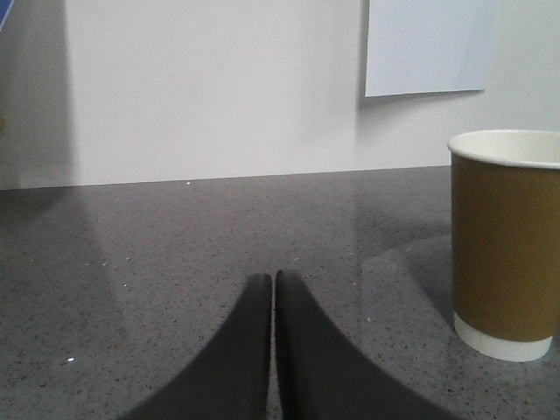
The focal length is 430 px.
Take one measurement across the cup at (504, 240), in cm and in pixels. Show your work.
Real size: about 14.8 cm
Edges: (504, 129), (504, 360)
Size in pixels = 360 - 129 = 231 px
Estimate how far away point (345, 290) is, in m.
0.347
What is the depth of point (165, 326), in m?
0.311
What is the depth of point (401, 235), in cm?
43.9
